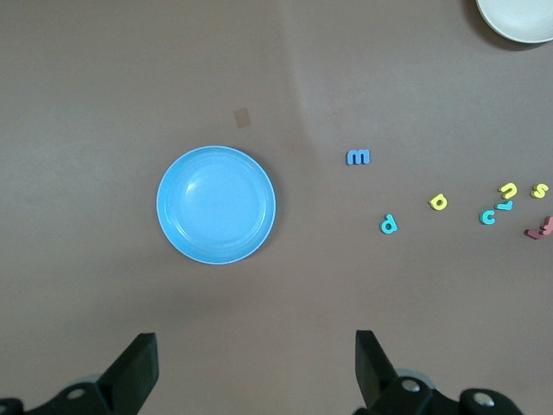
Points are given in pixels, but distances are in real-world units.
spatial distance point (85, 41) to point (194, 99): 201 millimeters
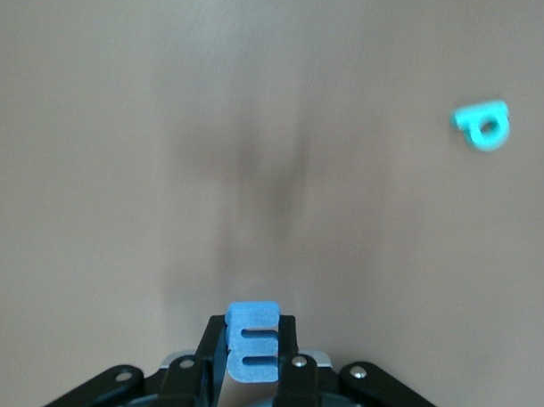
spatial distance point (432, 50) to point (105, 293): 251 millimeters
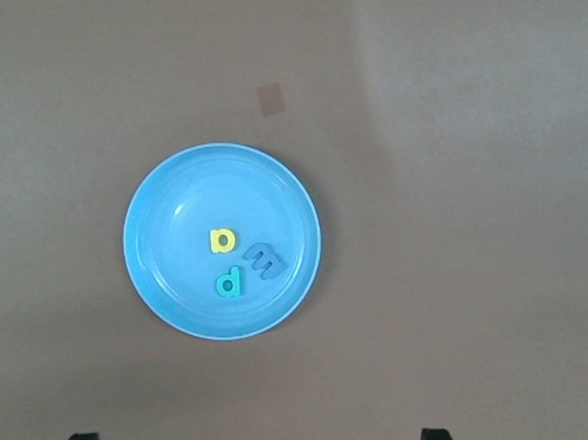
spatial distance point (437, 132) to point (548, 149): 116 millimeters
